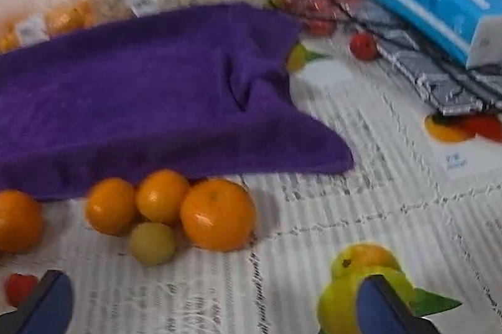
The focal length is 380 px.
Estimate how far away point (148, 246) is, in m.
0.21
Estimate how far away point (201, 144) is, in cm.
24.0
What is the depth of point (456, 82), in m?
0.26
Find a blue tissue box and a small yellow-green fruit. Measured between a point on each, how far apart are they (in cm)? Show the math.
Blue tissue box: pixel (443, 5), depth ≈ 27.4 cm
Small yellow-green fruit: pixel (152, 244), depth ≈ 20.8 cm
Gap in the image plane ≈ 30.5 cm
Depth gap = 27.4 - 20.8 = 6.6 cm
Distance = √(gap in the image plane² + depth gap²) = √(30.5² + 6.6²) = 31.2 cm
